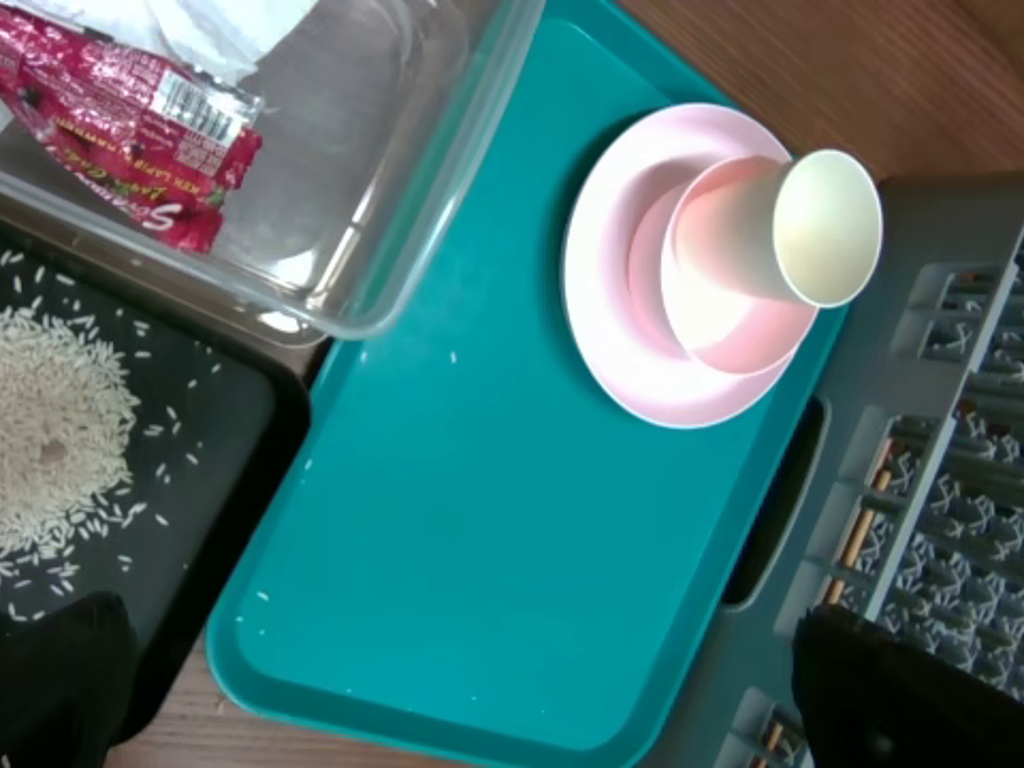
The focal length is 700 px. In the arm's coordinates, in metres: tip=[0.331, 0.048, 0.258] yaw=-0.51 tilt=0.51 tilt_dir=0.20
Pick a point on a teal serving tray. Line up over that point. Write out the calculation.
Teal serving tray: at (472, 596)
Spot straight below the gripper: (251, 388)
Gap right in the image ~ 0.118 m
Gap up in the image ~ -0.127 m
Image right, in the arm's axes = (cos(yaw), sin(yaw)) = (cos(-0.51), sin(-0.51)) = (0.873, -0.488)
Image up, in the arm's axes = (-sin(yaw), cos(yaw)) = (0.488, 0.873)
Move = gap right * image right + gap up * image up = 0.118 * (0.873, -0.488) + (-0.127) * (0.488, 0.873) = (0.041, -0.168) m
Target = tip + move = (0.331, 0.048) + (0.041, -0.168) = (0.372, -0.120) m
Distance to move = sqrt(0.041**2 + (-0.168)**2) = 0.173 m
Lined up already (within 0.02 m)? 0.173 >= 0.02, so no
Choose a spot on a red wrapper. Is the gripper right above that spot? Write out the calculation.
Red wrapper: at (139, 126)
Spot straight below the gripper: (251, 388)
Gap right in the image ~ -0.043 m
Gap up in the image ~ 0.108 m
Image right, in the arm's axes = (cos(yaw), sin(yaw)) = (cos(-0.51), sin(-0.51)) = (0.873, -0.488)
Image up, in the arm's axes = (-sin(yaw), cos(yaw)) = (0.488, 0.873)
Move = gap right * image right + gap up * image up = -0.043 * (0.873, -0.488) + 0.108 * (0.488, 0.873) = (0.015, 0.115) m
Target = tip + move = (0.331, 0.048) + (0.015, 0.115) = (0.346, 0.163) m
Distance to move = sqrt(0.015**2 + 0.115**2) = 0.116 m
Lined up (within 0.02 m)? 0.116 >= 0.02, so no
